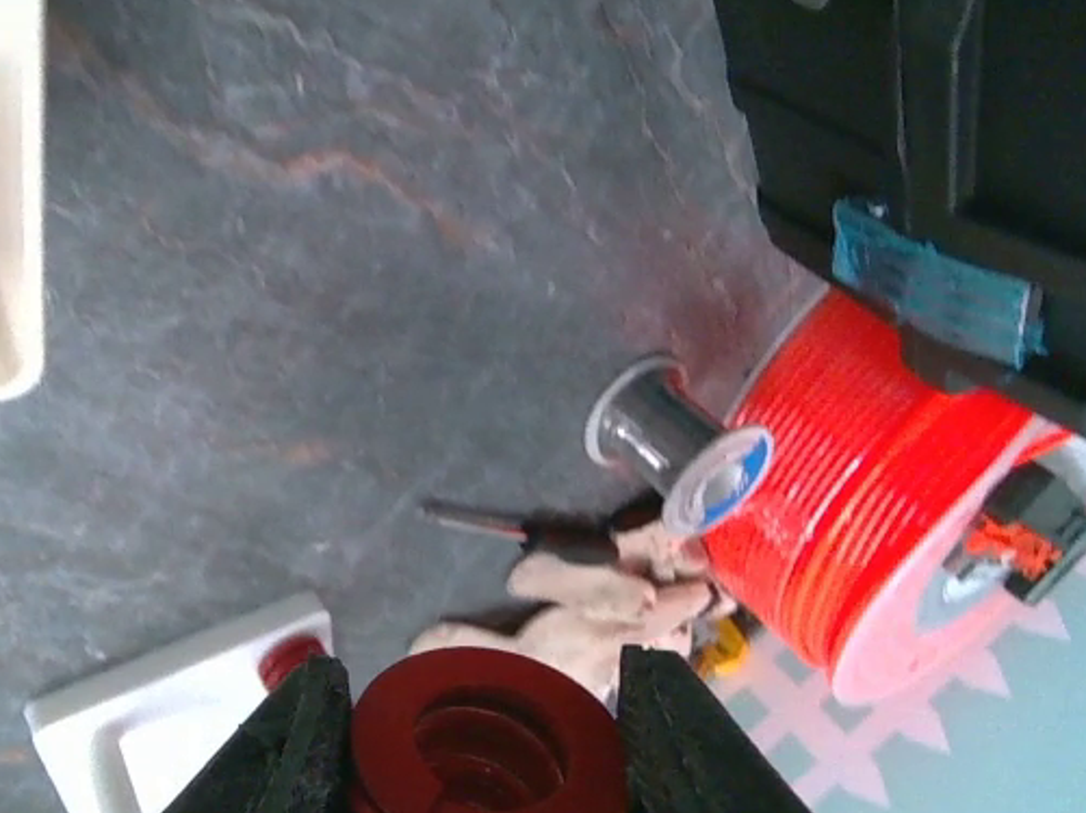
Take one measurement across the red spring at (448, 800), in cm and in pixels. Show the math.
Actual size ≈ 2.6 cm
Edge pixels: (353, 796), (623, 809)
Size in the image = sqrt((623 - 353)^2 + (809 - 796)^2) = 270 px
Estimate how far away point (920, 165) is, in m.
0.258
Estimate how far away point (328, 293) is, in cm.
27.9
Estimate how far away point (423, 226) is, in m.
0.284
